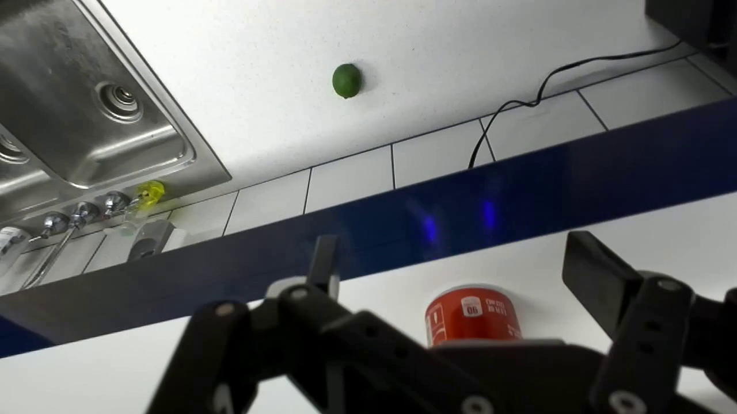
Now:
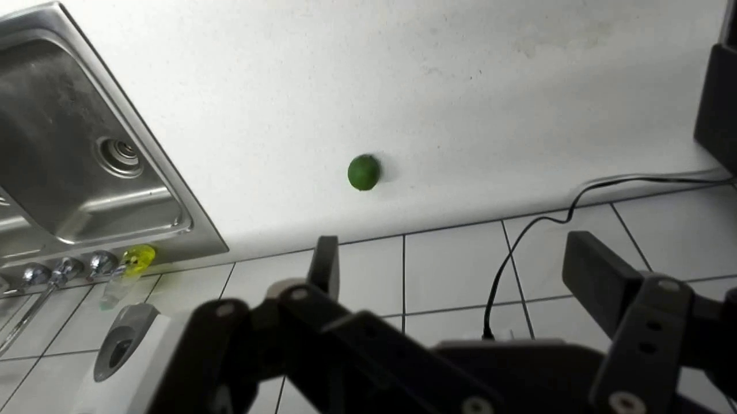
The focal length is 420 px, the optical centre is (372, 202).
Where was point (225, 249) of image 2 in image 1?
[228, 178]
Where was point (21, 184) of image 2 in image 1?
[31, 134]
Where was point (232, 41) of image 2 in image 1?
out of view
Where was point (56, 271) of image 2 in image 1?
[75, 215]
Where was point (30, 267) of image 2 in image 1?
[49, 215]
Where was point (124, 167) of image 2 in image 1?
[124, 113]
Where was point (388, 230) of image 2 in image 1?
[376, 141]
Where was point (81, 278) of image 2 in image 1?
[97, 222]
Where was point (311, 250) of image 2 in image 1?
[308, 170]
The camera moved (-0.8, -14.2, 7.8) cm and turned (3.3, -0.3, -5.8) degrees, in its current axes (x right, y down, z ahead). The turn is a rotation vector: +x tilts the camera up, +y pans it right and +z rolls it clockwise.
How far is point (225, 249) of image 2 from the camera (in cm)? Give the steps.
Match in image 1: (228, 178)
Lens distortion: small
With the camera's turn undone = (228, 178) rotated by (-3.3, 0.3, 5.8) degrees = (233, 188)
Parallax in y = 188 − 249 = -61 px
Pixels from centre = 188 − 202 = -14 px
Depth = (focal length × move down − pixels from centre × move ahead) ÷ parallax = (420 × (-14.2) − (-14) × 7.8) ÷ (-61) = (-5964 − (-109.2)) ÷ (-61) = -5854.8 ÷ (-61) = 96.0 cm
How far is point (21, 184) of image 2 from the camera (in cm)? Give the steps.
Match in image 1: (31, 134)
Lens distortion: small
With the camera's turn undone = (31, 134) rotated by (-3.3, 0.3, 5.8) degrees = (45, 125)
Parallax in y = 125 − 184 = -59 px
Pixels from centre = 125 − 202 = -77 px
Depth = (focal length × move down − pixels from centre × move ahead) ÷ parallax = (420 × (-14.2) − (-77) × 7.8) ÷ (-59) = (-5964 − (-600.6)) ÷ (-59) = -5363.4 ÷ (-59) = 90.9 cm
